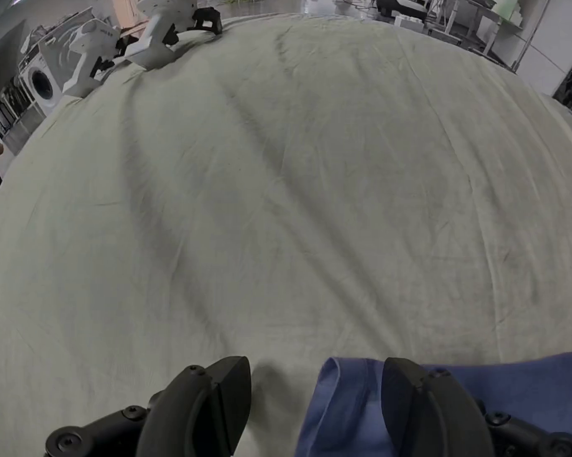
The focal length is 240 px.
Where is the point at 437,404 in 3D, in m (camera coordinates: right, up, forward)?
(0.047, -0.055, 0.050)

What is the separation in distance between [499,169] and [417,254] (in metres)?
0.15

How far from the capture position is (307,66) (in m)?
0.26

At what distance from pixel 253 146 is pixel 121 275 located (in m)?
0.14

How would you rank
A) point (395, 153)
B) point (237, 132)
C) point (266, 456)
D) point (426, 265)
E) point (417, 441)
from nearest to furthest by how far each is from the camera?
point (417, 441), point (266, 456), point (426, 265), point (395, 153), point (237, 132)

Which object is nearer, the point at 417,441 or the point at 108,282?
the point at 417,441

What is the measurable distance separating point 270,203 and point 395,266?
8.7 centimetres

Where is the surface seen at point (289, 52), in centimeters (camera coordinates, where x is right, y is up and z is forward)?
(-0.4, 26.1, 29.2)

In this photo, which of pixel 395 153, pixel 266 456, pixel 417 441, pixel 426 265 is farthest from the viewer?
pixel 395 153

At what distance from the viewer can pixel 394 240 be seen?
5.32 inches

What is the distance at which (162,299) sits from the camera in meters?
0.13

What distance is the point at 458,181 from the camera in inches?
6.21

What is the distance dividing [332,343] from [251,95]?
0.775 feet

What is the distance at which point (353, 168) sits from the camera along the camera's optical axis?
16.5 centimetres

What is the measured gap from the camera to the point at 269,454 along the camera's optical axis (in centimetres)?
8.2

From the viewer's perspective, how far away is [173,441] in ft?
0.14

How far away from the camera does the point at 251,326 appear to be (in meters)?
0.12

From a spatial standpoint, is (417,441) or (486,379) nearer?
(417,441)

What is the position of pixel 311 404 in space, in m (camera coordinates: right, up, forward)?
(0.010, -0.085, 0.093)

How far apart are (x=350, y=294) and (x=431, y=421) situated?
0.259 ft

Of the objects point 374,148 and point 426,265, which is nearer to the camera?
point 426,265

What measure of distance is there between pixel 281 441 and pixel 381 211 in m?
0.15

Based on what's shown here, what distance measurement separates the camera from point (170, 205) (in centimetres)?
16.1
